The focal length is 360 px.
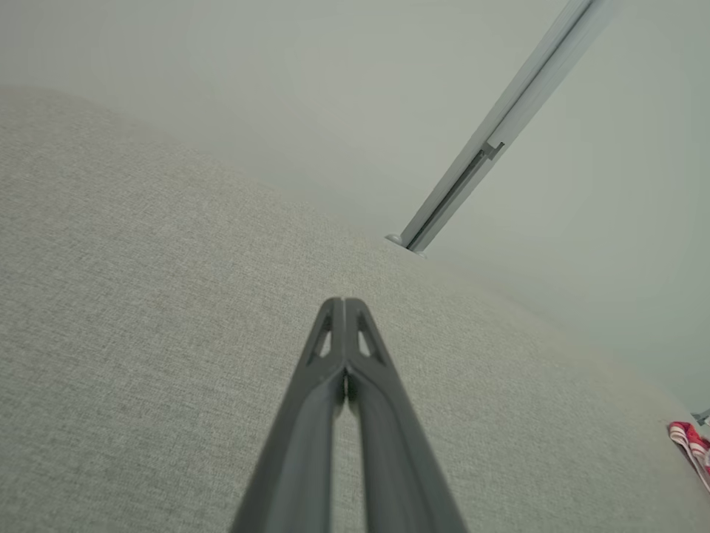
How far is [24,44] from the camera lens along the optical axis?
64.0cm

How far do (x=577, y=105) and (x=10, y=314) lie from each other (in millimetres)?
786

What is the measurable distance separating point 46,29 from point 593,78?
950mm

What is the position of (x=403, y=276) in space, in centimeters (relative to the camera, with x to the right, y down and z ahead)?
(5.4, 1.1, 40.1)

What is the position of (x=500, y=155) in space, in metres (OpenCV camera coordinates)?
(0.275, -0.209, 0.694)

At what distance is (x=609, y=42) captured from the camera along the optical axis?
58.2 centimetres

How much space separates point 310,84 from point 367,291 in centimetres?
48.1

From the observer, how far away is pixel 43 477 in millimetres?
137

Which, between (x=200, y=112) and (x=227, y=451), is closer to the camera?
(x=227, y=451)

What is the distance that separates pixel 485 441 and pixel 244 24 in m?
0.696

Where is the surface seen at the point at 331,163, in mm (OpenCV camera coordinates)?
(-46, -206, 735)

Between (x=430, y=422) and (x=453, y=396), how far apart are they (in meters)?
0.041

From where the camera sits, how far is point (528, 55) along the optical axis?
612mm

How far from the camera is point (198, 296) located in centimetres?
23.8

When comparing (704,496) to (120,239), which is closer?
(120,239)

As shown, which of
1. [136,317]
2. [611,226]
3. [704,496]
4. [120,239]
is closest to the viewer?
[136,317]

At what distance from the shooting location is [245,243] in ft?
1.002

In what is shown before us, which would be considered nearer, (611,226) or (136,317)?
(136,317)

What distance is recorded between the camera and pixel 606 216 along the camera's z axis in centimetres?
73.8

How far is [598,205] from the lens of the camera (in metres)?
0.728

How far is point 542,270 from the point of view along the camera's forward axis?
81.9 cm

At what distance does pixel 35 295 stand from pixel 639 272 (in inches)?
39.82

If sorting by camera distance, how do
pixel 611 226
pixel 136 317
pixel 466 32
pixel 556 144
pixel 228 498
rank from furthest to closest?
1. pixel 611 226
2. pixel 556 144
3. pixel 466 32
4. pixel 136 317
5. pixel 228 498
